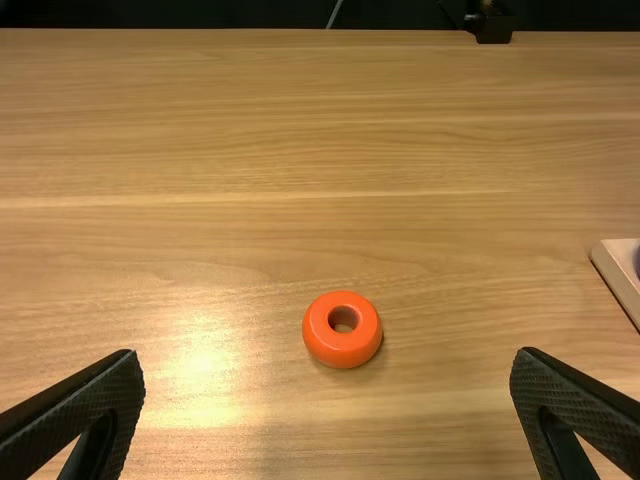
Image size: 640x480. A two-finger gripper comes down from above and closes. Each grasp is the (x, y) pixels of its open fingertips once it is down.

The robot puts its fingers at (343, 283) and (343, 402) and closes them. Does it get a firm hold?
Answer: Yes

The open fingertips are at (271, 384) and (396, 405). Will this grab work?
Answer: No

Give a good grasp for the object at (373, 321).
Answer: [[284, 328], [397, 344]]

